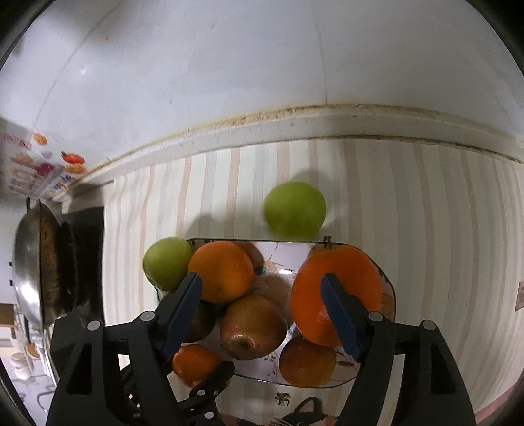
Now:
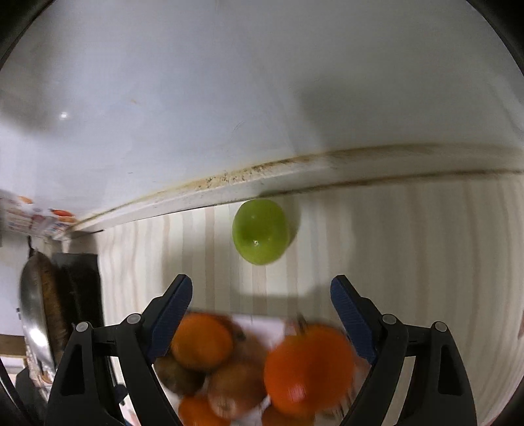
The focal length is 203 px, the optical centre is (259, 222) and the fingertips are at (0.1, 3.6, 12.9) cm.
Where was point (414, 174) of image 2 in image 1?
[420, 137]
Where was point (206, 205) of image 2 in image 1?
[233, 146]
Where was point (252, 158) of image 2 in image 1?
[289, 99]
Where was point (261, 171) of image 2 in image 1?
[294, 112]
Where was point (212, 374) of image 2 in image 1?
[230, 308]
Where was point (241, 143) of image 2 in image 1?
[283, 83]
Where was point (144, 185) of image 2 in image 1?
[179, 117]
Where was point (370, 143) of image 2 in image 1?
[386, 100]
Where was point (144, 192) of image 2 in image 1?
[172, 130]
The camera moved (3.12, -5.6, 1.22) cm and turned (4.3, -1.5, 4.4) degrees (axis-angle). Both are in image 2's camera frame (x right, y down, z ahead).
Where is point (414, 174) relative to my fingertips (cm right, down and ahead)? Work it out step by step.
Same point in image 1: (420, 137)
Lens distortion: too large to triangulate
Depth ≈ 16.7 cm
Right of the camera ≈ 16.8 cm
Down from the camera ≈ -5.1 cm
Offset = (right, down, depth) - fingertips = (16.8, -5.1, 16.7) - (0.1, 3.6, 12.9) = (16.7, -8.7, 3.8) cm
Would the fingertips close on that exact spot? no
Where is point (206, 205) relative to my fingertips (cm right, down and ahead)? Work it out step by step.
Same point in image 1: (233, 146)
Lens distortion: too large to triangulate
Depth ≈ 24.6 cm
Right of the camera ≈ -6.6 cm
Down from the camera ≈ -2.1 cm
Offset = (right, down, depth) - fingertips = (-6.6, -2.1, 24.6) - (0.1, 3.6, 12.9) = (-6.7, -5.7, 11.7) cm
Would the fingertips close on that exact spot? no
